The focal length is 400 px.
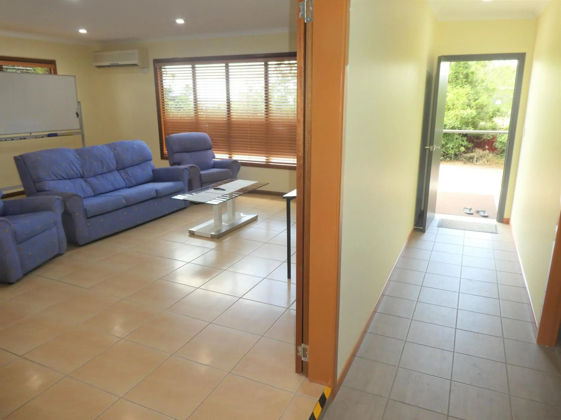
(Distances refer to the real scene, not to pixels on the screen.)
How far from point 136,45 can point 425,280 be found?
5.89 m

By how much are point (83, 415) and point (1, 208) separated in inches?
97.0

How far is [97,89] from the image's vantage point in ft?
23.2

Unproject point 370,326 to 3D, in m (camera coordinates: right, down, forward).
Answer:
(0.59, 0.77, 2.61)

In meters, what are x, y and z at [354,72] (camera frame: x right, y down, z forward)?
(0.33, -0.62, 1.78)

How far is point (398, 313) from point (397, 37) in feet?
6.13

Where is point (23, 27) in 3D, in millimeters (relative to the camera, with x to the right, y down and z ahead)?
(-3469, -2471, 5359)

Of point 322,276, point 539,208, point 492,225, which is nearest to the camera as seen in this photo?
point 322,276

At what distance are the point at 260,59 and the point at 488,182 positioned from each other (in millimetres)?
4732

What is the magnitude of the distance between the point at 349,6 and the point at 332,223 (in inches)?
35.3

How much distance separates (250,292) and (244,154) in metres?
3.72

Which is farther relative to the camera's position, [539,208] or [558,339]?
[539,208]

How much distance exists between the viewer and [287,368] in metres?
2.16

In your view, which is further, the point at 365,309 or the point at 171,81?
the point at 171,81

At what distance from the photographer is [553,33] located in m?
3.21

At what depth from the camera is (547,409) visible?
1872mm

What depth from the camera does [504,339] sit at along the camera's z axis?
246 cm

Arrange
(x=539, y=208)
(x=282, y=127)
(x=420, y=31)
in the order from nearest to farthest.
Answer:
(x=539, y=208) < (x=420, y=31) < (x=282, y=127)

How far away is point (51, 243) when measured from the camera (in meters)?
3.56

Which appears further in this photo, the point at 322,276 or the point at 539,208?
the point at 539,208

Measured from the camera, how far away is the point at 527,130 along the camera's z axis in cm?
419

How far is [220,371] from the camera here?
2141 mm

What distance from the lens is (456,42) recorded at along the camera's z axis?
4625mm
